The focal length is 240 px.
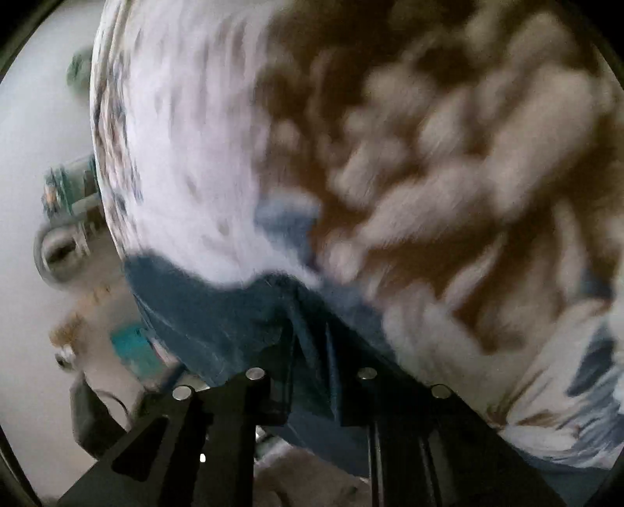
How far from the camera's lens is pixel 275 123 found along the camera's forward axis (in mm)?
79

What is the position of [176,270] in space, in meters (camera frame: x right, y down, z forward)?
(-0.129, 0.006, 0.207)

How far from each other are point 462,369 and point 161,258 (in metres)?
0.272

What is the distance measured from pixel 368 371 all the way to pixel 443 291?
39 mm

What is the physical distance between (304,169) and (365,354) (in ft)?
0.262

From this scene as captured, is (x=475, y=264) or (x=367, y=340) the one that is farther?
(x=367, y=340)

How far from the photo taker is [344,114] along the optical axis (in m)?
0.065

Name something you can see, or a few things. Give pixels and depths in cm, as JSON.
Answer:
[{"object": "jeans", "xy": [218, 312], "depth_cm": 16.8}]

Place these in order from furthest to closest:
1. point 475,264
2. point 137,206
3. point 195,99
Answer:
point 137,206 → point 195,99 → point 475,264

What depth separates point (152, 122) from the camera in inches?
5.06

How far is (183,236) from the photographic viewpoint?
16.3 cm

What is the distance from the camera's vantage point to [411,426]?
0.053 meters

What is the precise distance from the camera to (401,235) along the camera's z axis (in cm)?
7.3

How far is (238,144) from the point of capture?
93 millimetres

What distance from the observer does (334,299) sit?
10.3cm

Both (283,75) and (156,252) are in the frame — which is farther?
(156,252)

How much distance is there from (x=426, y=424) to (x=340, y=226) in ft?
0.235

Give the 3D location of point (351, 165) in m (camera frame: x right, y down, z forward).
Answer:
(0.013, -0.032, 0.072)
